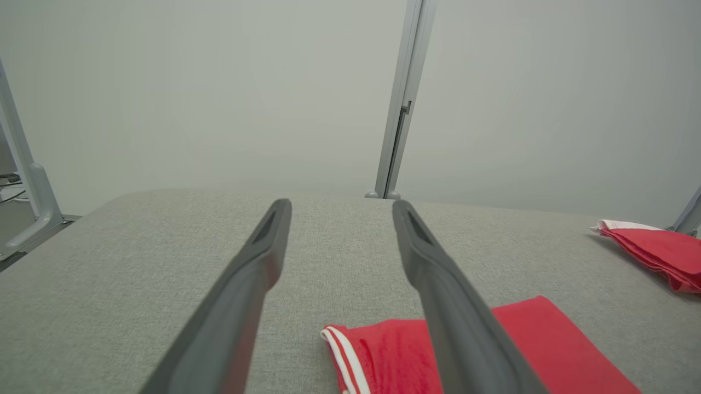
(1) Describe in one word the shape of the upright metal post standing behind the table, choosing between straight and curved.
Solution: Straight
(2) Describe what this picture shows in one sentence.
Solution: Two grey gripper fingers reach over a grey, fabric-like surface with a red and white cloth item in front of them and another at the right, with pale panels and a metal post behind.
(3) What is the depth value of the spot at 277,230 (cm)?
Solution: 8.4 centimeters
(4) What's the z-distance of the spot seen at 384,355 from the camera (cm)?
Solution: 19.8 centimeters
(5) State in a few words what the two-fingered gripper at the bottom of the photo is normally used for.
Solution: Grasping and holding objects
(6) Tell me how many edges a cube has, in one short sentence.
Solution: A cube has twelve edges.
